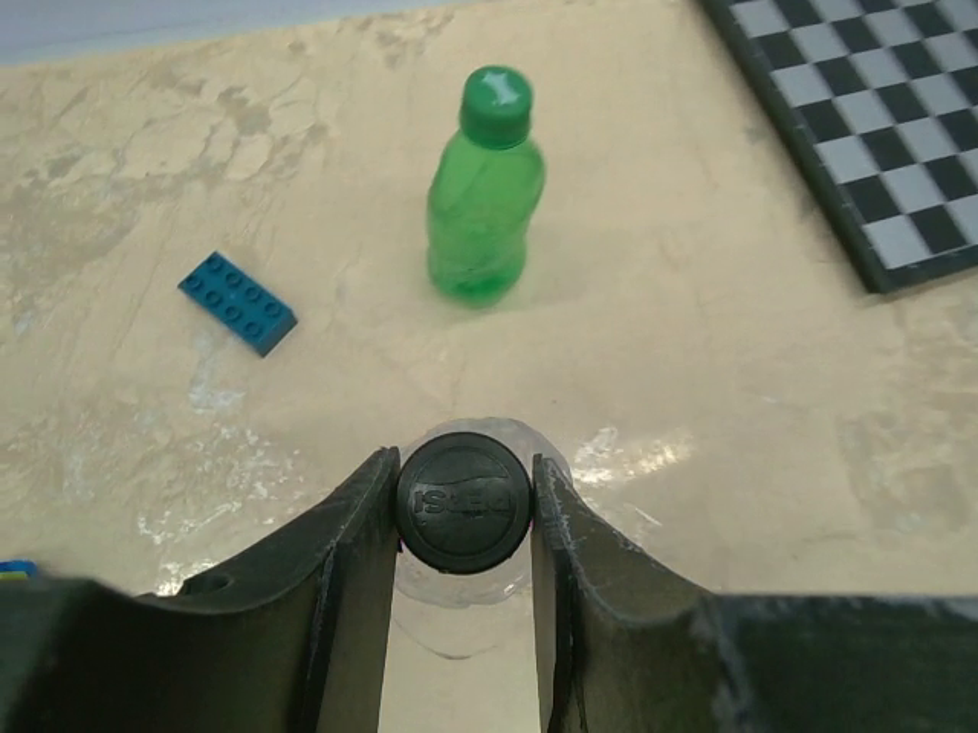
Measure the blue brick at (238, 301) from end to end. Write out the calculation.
Real size ~ 6.6 cm
Edge pixels: (197, 267), (282, 337)
Apparent size = sqrt((282 - 197)**2 + (337 - 267)**2) = 110 px
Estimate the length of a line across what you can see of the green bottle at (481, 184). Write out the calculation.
Real size ~ 5.3 cm
Edge pixels: (435, 173), (539, 198)
Apparent size = sqrt((539 - 435)**2 + (198 - 173)**2) = 107 px
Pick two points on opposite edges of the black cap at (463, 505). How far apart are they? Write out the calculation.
Real size ~ 3.0 cm
Edge pixels: (463, 432), (463, 573)
Apparent size = 573 - 432 = 141 px
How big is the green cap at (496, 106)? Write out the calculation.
Real size ~ 2.9 cm
Edge pixels: (462, 103), (531, 111)
Apparent size = sqrt((531 - 462)**2 + (111 - 103)**2) = 69 px
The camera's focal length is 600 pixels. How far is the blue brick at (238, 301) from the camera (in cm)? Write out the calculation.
Distance = focal length * real size / apparent size = 600 * 6.6 / 110 = 36.0 cm
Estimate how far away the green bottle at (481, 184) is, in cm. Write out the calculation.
Distance = focal length * real size / apparent size = 600 * 5.3 / 107 = 29.7 cm
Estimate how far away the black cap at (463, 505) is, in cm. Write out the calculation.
Distance = focal length * real size / apparent size = 600 * 3.0 / 141 = 12.8 cm
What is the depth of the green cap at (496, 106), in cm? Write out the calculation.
Distance = focal length * real size / apparent size = 600 * 2.9 / 69 = 25.2 cm
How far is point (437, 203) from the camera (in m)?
0.291
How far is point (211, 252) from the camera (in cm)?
38.3
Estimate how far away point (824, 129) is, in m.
0.438
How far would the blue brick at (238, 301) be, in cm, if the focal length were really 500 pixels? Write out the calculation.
Distance = focal length * real size / apparent size = 500 * 6.6 / 110 = 30.0 cm
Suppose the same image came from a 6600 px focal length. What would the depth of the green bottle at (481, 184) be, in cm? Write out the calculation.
Distance = focal length * real size / apparent size = 6600 * 5.3 / 107 = 326.9 cm
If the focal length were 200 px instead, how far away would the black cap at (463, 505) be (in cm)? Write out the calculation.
Distance = focal length * real size / apparent size = 200 * 3.0 / 141 = 4.3 cm
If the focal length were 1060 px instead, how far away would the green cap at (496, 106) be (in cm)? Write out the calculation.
Distance = focal length * real size / apparent size = 1060 * 2.9 / 69 = 44.6 cm
